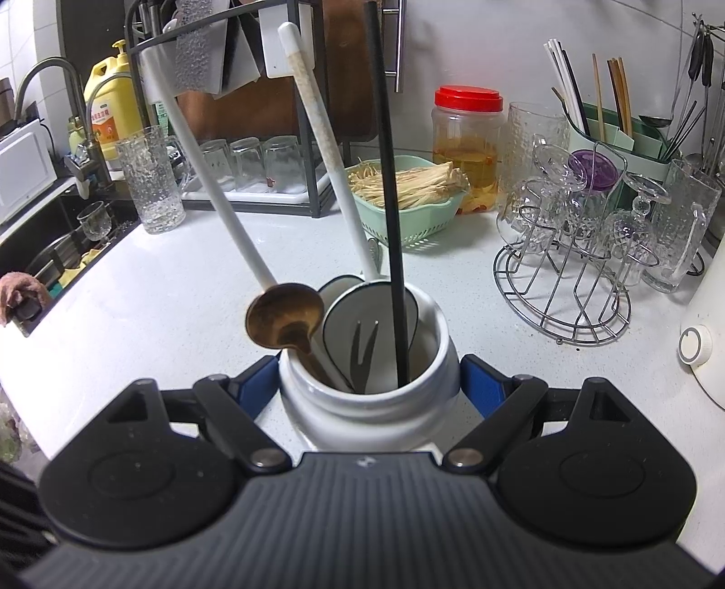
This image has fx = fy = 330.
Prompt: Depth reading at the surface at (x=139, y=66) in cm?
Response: 34.3

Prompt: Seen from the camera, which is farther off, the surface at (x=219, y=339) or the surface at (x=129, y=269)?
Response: surface at (x=129, y=269)

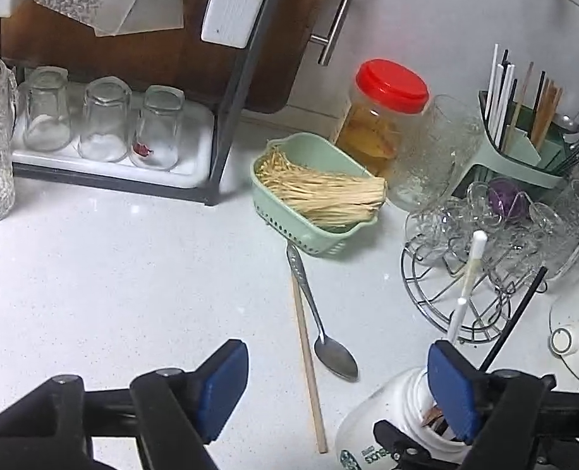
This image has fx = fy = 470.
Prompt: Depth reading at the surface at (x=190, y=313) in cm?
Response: 44.2

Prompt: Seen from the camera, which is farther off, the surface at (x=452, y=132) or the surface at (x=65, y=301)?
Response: surface at (x=452, y=132)

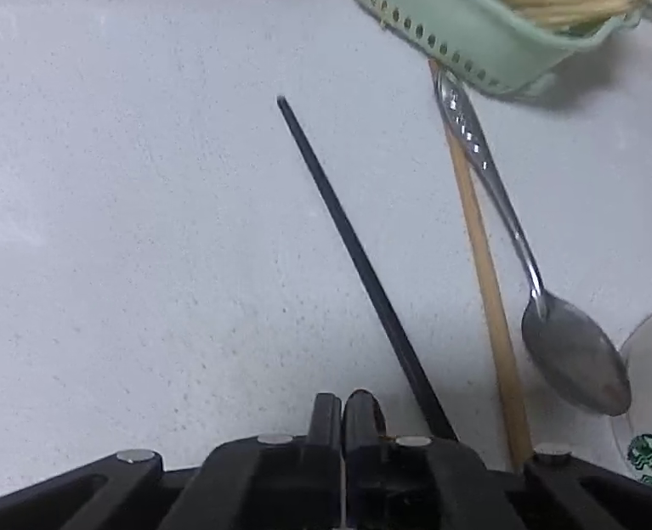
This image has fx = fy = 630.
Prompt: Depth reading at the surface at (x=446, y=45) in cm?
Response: 27.7

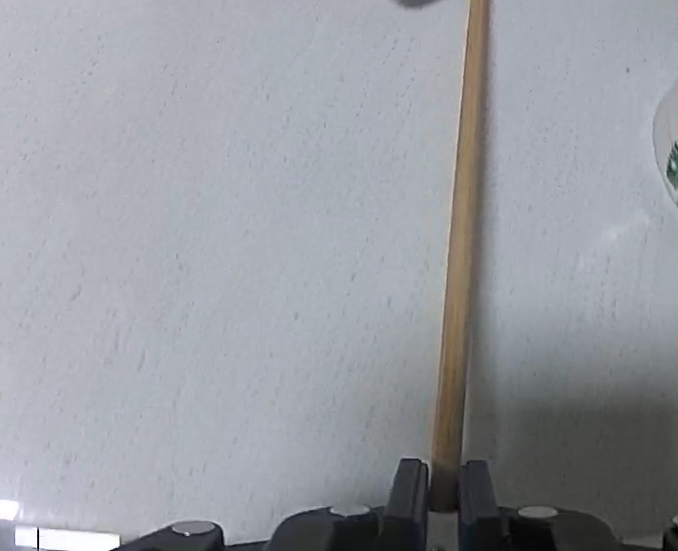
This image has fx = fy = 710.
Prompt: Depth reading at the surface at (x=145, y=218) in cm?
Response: 21.5

